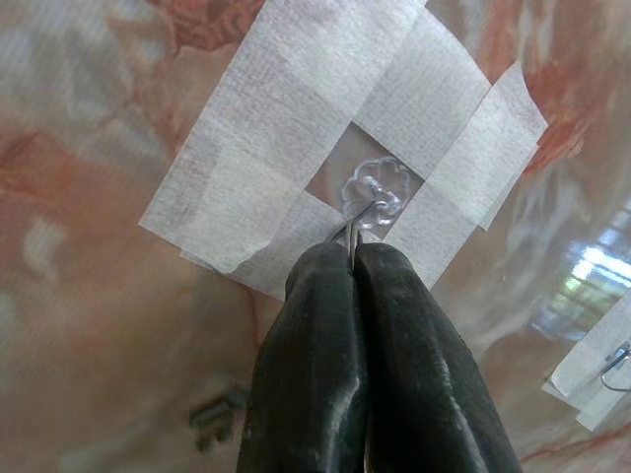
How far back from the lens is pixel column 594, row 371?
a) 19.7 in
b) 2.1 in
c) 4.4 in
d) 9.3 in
d)
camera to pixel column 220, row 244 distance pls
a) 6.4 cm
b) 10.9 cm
b)
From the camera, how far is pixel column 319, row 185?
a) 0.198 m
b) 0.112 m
b)
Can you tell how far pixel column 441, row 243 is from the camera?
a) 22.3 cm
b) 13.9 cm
b)
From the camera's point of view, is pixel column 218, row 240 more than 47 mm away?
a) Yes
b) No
a)
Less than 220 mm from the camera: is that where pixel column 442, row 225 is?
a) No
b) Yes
b)
